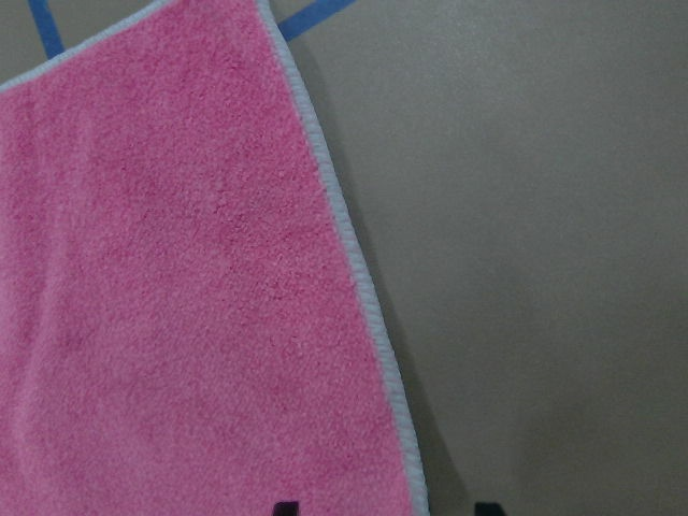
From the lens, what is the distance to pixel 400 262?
0.185 meters

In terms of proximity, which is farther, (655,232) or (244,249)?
(244,249)

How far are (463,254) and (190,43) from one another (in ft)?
0.504

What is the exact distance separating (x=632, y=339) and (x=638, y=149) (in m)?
0.065

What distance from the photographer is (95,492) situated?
0.660 feet

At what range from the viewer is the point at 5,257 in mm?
232

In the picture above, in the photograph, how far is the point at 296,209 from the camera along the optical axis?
199 mm

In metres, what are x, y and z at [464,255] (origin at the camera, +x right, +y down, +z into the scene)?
(0.044, 0.000, 0.180)

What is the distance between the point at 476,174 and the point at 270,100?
0.299 feet

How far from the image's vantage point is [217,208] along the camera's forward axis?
208 mm

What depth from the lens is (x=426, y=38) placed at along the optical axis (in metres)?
0.195

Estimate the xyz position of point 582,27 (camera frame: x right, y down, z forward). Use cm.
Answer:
(8.7, -8.4, 18.1)

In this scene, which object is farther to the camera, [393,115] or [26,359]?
[26,359]

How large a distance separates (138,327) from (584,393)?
172 mm

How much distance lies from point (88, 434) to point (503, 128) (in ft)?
0.677

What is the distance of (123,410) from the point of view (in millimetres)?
203

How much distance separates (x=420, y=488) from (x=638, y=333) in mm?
89

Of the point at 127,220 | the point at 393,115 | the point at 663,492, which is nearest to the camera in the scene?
the point at 663,492

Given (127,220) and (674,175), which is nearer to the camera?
(674,175)

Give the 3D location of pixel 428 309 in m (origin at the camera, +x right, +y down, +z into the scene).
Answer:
(0.031, 0.019, 0.181)

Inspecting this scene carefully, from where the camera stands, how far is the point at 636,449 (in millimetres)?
158

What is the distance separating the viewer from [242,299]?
7.84 inches

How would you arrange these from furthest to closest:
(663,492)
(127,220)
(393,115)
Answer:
(127,220)
(393,115)
(663,492)
